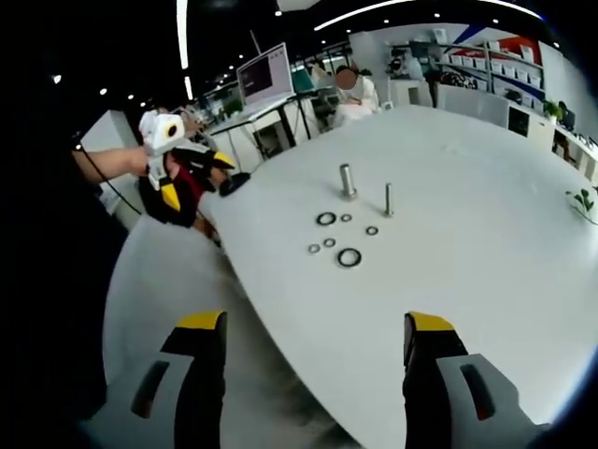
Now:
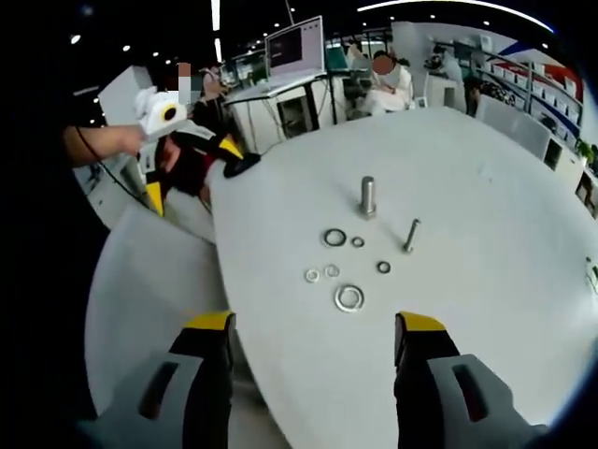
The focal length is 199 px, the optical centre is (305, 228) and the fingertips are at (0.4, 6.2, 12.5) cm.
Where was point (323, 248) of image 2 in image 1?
[318, 228]
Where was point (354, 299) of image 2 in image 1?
[352, 258]
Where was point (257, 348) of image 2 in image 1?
[273, 321]
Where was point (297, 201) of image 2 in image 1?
[289, 200]
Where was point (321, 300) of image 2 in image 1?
[325, 265]
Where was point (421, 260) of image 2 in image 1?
[402, 220]
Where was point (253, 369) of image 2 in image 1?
[275, 340]
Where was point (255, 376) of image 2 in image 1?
[279, 347]
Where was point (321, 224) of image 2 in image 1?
[313, 211]
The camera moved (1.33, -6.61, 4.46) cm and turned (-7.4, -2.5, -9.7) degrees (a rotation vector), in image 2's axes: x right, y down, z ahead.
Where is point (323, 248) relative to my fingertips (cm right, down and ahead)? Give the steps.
Match in image 1: (318, 228)
Lens distortion: small
With the camera's turn undone = (318, 228) rotated by (7.4, 2.5, 9.7) degrees = (329, 205)
Disparity in y = 205 - 248 = -43 px
Pixels from centre = 205 - 228 = -23 px
Depth = (focal length * move down - pixels from centre * move ahead) / disparity = (199 * (-6.61) - (-23) * 4.46) / (-43) = (-1315.39 - (-102.58)) / (-43) = -1212.81 / (-43) = 28.2 cm
Right of the camera = (x - centre x) * depth / focal length = (323 - 305) * 28.2 / 199 = 2.6 cm
Down from the camera = (y - centre y) * depth / focal length = (248 - 228) * 28.2 / 199 = 2.8 cm
From the fingertips = (right, down, depth) - fingertips = (2.6, 2.8, 28.2) - (0.4, 6.2, 12.5) = (2.2, -3.4, 15.7) cm
Is that point where the fingertips would close? no
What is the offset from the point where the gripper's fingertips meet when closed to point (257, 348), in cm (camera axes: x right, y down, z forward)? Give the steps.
Match in image 1: (273, 321)
Lens distortion: too large to triangulate
Estimated depth: about 20.0 cm
Right of the camera: about -5.7 cm
Down from the camera: about 14.1 cm
From the fingertips = (right, down, depth) - fingertips = (-5.7, 14.1, 20.0) - (0.4, 6.2, 12.5) = (-6.1, 7.9, 7.5) cm
Is that point where the fingertips would close? no
